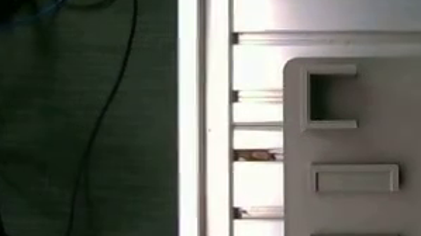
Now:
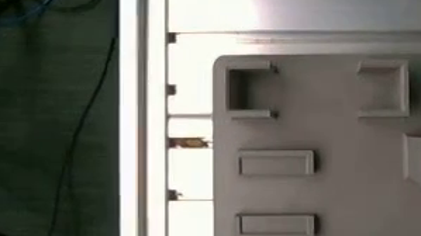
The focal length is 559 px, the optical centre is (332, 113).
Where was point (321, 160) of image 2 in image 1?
[406, 175]
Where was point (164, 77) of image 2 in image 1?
[227, 82]
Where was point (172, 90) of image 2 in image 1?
[236, 96]
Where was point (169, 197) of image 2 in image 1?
[234, 215]
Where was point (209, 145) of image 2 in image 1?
[277, 157]
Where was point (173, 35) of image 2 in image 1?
[237, 36]
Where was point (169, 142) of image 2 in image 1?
[234, 154]
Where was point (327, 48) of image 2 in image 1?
[409, 50]
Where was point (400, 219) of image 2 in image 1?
out of view
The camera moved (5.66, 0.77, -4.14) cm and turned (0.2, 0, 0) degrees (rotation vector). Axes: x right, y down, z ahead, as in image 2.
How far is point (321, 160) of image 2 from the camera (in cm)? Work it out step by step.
Match in image 1: (406, 175)
Lens distortion: small
With the camera's turn undone = (406, 175) rotated by (-0.2, 0, 0) degrees = (406, 177)
Shift in x = 406 - 321 = 85 px
Pixels from centre = 406 - 332 = 74 px
Depth = (focal length × move right - pixels from centre × move ahead) / shift = (559 × 5.66 - 74 × (-4.14)) / 85 = (3163.94 - (-306.36)) / 85 = 3470.3 / 85 = 40.8 cm
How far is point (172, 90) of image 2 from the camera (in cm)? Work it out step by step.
Match in image 1: (236, 96)
Lens distortion: small
With the camera's turn undone = (236, 96) rotated by (-0.2, 0, 0) degrees = (236, 98)
Shift in x = 236 - 172 = 64 px
Pixels from centre = 236 - 332 = -96 px
Depth = (focal length × move right - pixels from centre × move ahead) / shift = (559 × 5.66 - (-96) × (-4.14)) / 64 = (3163.94 - 397.44) / 64 = 2766.5 / 64 = 43.2 cm
